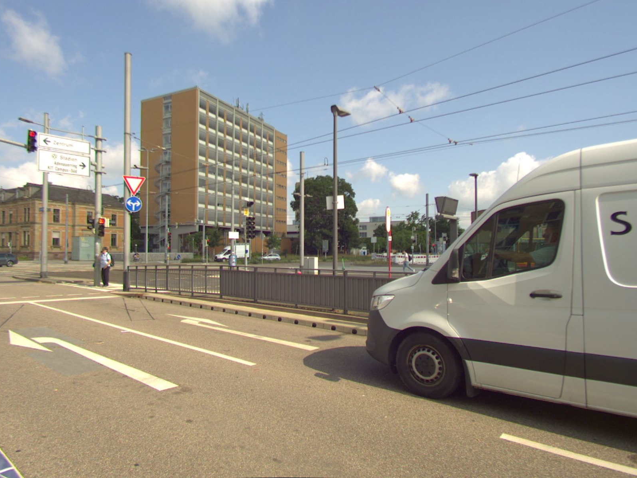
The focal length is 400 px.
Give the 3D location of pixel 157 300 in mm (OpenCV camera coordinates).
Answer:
(-5157, 1902, 12294)

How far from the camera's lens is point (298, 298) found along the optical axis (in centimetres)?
956

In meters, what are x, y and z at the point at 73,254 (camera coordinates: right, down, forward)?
(-46.13, 2.88, 71.53)

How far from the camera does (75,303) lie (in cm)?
1133

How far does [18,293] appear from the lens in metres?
13.7

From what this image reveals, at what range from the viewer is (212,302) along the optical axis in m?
11.3

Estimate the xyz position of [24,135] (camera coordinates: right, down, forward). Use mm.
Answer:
(-10420, -3555, 13284)

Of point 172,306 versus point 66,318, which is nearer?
point 66,318

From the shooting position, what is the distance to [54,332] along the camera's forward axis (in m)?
7.14

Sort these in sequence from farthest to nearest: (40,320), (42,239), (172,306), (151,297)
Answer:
(42,239) > (151,297) > (172,306) > (40,320)

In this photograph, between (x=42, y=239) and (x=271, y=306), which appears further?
(x=42, y=239)

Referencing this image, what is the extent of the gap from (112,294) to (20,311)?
4.80m

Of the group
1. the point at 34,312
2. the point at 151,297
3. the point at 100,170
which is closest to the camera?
the point at 34,312

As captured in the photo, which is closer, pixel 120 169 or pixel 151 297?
pixel 151 297

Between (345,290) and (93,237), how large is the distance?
69.4 m

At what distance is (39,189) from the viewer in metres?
68.1

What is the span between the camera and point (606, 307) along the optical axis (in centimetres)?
352

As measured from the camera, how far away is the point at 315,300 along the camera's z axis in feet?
30.4

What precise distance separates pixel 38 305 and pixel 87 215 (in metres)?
72.9

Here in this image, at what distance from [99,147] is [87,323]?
31.8 feet

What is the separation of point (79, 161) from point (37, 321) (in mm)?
8488

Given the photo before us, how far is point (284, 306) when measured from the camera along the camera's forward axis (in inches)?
402

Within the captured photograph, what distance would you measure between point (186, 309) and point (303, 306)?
3.71 m
